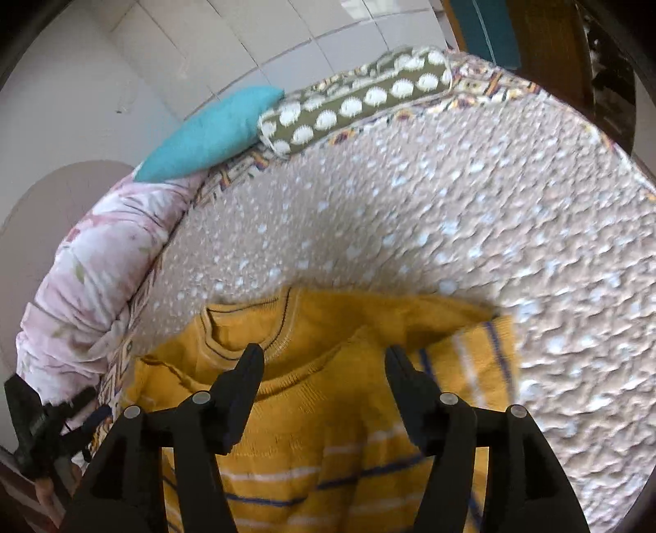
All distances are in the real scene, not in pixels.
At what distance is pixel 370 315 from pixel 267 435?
0.379 feet

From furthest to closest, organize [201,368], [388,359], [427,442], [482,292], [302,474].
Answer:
1. [201,368]
2. [482,292]
3. [302,474]
4. [388,359]
5. [427,442]

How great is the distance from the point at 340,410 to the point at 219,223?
1.331ft

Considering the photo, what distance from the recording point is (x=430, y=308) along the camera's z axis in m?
0.153

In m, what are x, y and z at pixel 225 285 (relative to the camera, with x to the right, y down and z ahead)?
(-0.130, 0.004, 0.316)

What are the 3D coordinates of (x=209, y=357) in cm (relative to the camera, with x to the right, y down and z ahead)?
(-12.2, 8.1, 24.0)

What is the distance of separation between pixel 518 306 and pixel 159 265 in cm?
66.7

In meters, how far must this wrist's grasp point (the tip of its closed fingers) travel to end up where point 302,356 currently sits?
0.065

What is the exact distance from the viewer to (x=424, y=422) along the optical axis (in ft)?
0.218

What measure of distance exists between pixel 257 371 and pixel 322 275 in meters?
0.160

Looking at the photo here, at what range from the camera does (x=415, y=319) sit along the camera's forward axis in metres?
0.154

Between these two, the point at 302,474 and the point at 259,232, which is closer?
the point at 302,474

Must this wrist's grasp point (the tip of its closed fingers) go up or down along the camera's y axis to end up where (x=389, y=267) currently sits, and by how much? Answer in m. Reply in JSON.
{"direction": "up", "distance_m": 0.049}

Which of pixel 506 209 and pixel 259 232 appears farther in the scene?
pixel 259 232

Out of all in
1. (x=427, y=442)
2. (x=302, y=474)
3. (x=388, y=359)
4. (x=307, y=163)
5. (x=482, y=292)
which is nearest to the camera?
(x=427, y=442)

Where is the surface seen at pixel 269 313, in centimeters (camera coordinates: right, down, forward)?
(-5.3, 3.1, 24.1)

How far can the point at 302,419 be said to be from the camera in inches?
5.81

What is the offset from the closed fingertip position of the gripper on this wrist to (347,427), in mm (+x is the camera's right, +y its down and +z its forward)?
(14, 51, 4)

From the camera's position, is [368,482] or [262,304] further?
[262,304]

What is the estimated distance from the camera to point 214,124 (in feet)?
1.482

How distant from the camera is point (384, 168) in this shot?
0.964ft

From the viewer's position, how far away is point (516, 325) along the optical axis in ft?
0.454

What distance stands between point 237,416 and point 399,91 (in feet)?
1.687

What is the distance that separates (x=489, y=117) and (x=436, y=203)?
0.766 feet

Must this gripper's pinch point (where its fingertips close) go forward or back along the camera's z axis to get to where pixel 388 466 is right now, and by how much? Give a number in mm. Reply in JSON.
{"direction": "back", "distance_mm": 22}

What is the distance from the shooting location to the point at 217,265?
354 millimetres

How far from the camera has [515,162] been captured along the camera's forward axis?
0.667ft
